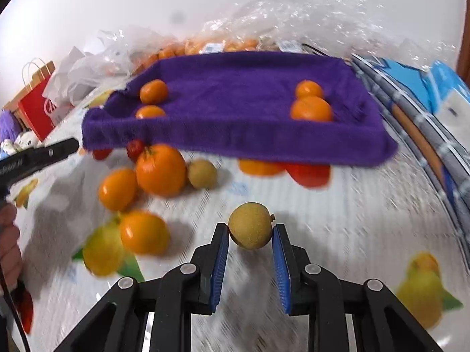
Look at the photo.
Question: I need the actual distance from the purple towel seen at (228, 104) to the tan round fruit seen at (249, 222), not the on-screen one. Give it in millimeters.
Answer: 176 millimetres

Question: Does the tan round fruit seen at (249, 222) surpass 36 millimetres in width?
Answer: No

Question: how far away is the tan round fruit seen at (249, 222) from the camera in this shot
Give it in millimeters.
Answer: 110 millimetres

